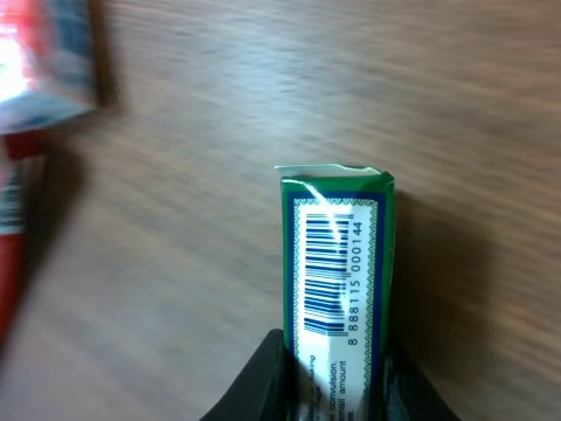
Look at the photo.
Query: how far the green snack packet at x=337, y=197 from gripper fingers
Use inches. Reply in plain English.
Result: Straight-line range from the fingertips to the green snack packet: 1.7 in.
